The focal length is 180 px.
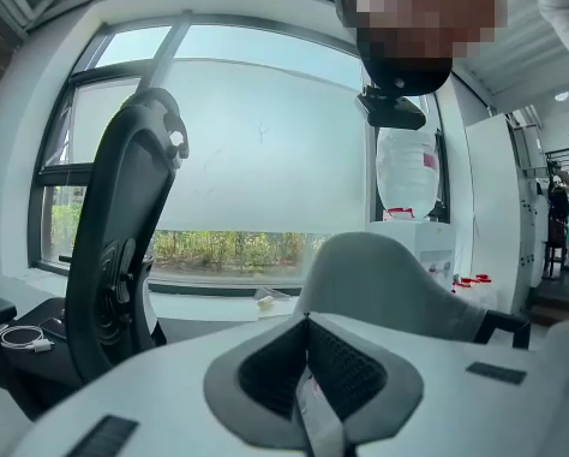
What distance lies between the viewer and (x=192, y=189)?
1.030 meters

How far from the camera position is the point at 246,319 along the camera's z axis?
0.748 meters

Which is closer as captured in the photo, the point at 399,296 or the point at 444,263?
the point at 399,296

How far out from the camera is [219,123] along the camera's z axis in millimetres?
1043

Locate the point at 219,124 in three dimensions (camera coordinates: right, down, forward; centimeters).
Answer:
(-43.2, -66.3, 104.4)

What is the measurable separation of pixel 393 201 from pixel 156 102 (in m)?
0.844

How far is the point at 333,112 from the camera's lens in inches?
46.39

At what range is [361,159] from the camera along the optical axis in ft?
4.033

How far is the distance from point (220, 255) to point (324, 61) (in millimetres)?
1739

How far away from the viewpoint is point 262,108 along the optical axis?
108.7 centimetres

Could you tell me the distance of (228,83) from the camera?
103.8 cm

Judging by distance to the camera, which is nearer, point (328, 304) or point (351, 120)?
point (328, 304)

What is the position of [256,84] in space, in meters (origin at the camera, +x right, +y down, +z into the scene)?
(-0.220, -1.010, 1.073)

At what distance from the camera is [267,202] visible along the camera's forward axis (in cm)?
111.4

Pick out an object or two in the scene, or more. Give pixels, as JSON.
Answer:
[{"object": "black office chair", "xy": [124, 226]}]

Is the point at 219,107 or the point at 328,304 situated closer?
the point at 328,304

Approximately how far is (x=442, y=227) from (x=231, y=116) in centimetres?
130.5

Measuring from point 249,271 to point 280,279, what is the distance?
20.9 centimetres
